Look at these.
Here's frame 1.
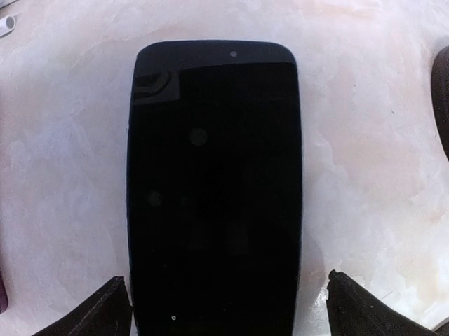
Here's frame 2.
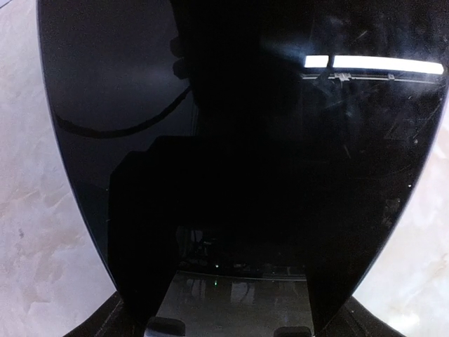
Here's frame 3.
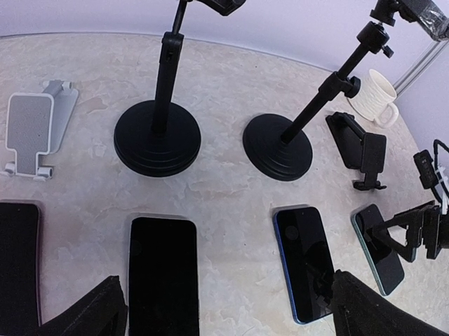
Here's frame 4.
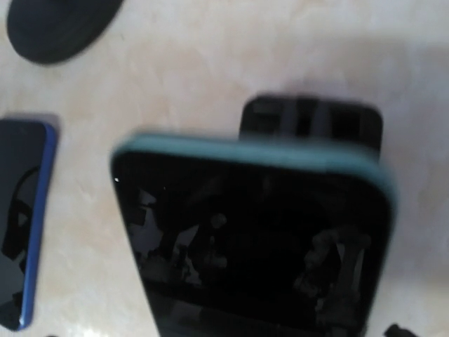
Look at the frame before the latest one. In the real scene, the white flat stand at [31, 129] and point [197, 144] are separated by 20.4 cm, point to point.
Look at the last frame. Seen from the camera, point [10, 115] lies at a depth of 24.8 cm.
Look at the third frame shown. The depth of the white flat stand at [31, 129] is 21.6 cm.
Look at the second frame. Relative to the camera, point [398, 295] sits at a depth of 9.3 cm.
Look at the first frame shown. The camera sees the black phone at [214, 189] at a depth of 9.5 cm.
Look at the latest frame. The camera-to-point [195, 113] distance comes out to 19.8 cm.
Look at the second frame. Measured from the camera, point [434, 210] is 9.8 cm away.
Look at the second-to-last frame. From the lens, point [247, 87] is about 41.8 cm away.
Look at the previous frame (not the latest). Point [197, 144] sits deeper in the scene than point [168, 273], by 8.2 cm.
